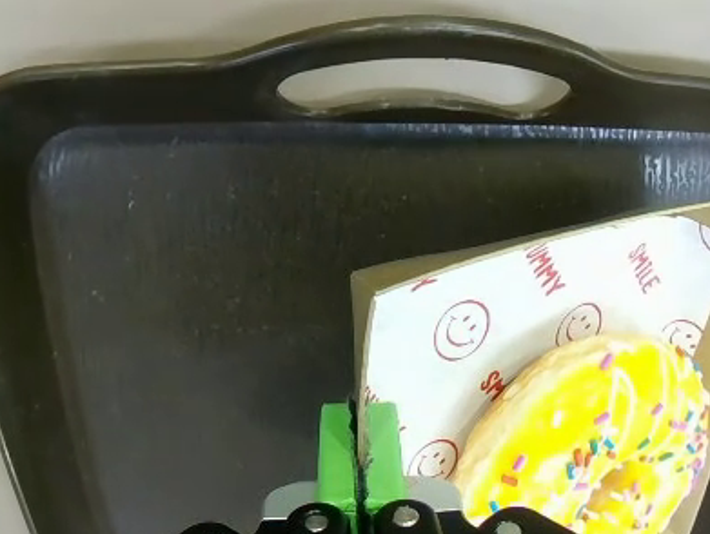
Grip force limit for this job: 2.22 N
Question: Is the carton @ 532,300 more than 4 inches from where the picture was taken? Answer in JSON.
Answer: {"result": true}

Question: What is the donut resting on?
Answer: White paper with red smiley prints

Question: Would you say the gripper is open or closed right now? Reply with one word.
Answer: Closed

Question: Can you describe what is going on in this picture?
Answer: A gripper with green fingertips is pinching the edge of a cardboard tray or box lined with white paper printed in red with smiley faces and words. On the paper sits a donut with yellow icing and colourful sprinkles. Behind it is a large dark tray with a handle cut-out, on a pale surface.

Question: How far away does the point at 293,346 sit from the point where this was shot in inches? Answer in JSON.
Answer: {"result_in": 8.9}

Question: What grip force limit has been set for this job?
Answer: The grip force limit is 2.22 N.

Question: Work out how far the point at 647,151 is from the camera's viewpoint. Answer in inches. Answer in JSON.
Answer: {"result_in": 8.2}

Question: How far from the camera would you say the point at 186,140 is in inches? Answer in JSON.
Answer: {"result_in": 7.8}

